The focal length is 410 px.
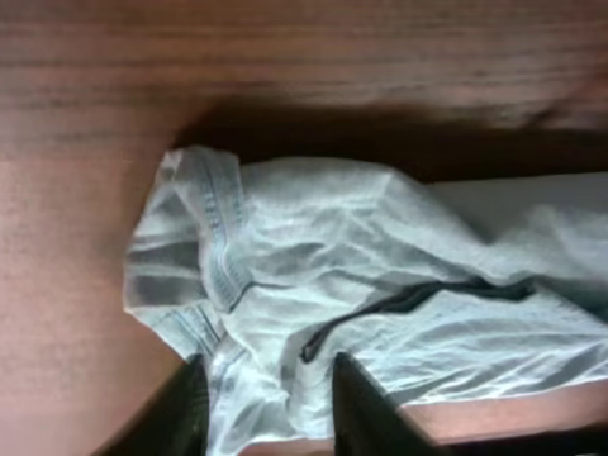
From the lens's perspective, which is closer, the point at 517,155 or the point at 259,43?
the point at 259,43

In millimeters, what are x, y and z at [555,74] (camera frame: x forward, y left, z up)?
(132, -77, 47)

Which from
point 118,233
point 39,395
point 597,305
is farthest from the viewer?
point 39,395

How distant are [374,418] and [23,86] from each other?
0.11 m

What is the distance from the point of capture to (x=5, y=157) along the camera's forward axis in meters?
0.11

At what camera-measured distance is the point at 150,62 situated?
10.5 cm

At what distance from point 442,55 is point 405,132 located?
0.083 ft

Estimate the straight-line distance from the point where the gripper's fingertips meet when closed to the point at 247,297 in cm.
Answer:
5.2

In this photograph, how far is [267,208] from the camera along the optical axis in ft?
0.39

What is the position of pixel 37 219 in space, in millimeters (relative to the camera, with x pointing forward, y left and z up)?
(131, 89, 3)

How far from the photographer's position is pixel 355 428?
0.07 meters

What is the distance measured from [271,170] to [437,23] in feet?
0.20

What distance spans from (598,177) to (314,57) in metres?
0.11

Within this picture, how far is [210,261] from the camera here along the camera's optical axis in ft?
0.39

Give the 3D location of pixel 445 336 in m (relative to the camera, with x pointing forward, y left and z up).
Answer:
(0.180, -0.060, -0.046)

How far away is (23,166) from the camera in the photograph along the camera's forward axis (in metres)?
0.12

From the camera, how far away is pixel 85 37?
0.10 metres

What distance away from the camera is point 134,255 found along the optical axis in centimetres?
13.6

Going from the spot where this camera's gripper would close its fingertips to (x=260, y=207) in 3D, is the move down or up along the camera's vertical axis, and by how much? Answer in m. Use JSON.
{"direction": "up", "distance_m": 0.040}

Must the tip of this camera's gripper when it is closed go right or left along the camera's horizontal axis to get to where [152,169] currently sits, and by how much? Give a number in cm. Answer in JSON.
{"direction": "left", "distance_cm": 4.0}

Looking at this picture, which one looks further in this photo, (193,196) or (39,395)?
(39,395)

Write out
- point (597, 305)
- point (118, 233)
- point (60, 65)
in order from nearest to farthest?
point (60, 65)
point (118, 233)
point (597, 305)

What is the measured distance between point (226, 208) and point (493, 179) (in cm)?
10.3

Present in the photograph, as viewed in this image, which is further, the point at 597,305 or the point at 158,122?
the point at 597,305

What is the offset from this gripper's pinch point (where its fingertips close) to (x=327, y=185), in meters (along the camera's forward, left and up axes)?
(0.026, -0.015, 0.046)

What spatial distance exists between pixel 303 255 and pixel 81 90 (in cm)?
8.2

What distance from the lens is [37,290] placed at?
153 millimetres
